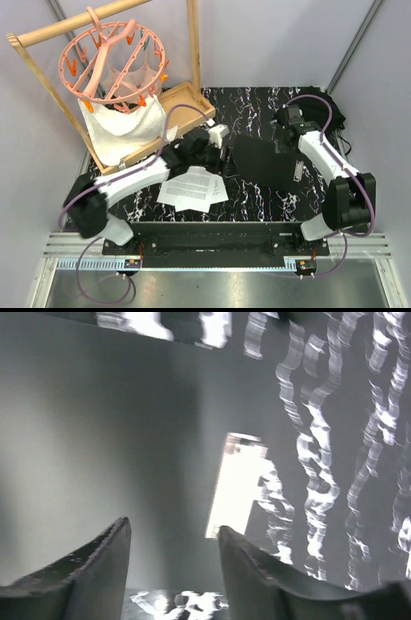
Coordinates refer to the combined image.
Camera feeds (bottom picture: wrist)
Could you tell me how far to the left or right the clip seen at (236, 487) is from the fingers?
6 cm right

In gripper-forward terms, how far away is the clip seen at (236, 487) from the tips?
about 9 cm

